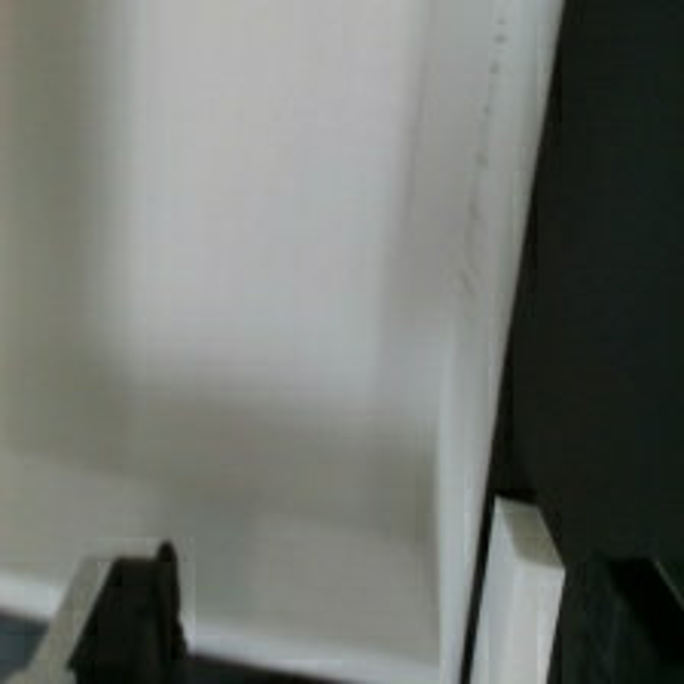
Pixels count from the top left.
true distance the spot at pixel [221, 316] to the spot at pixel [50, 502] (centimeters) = 10
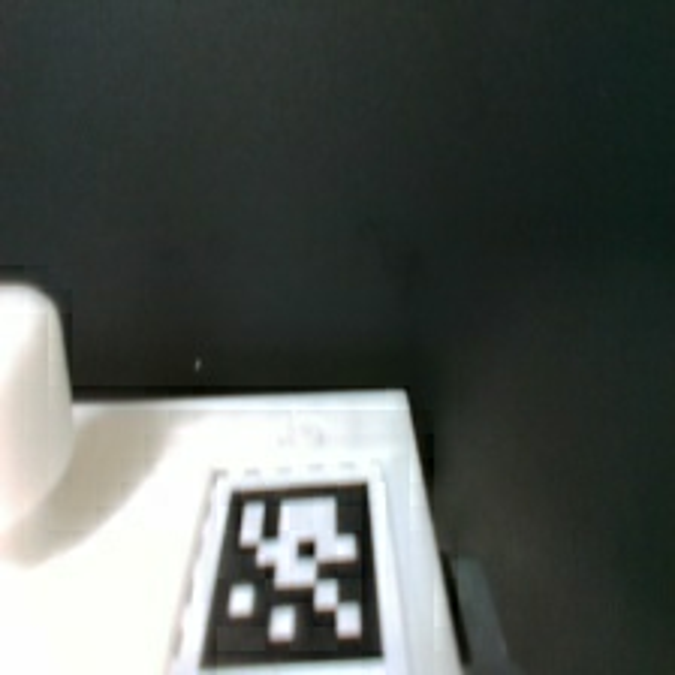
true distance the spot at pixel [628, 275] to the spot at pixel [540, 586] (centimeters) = 4
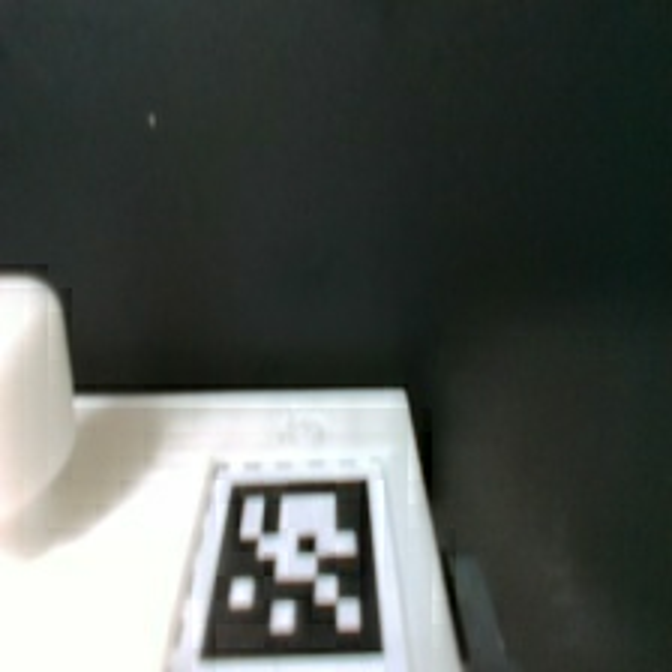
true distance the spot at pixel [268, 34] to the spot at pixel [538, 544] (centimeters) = 8
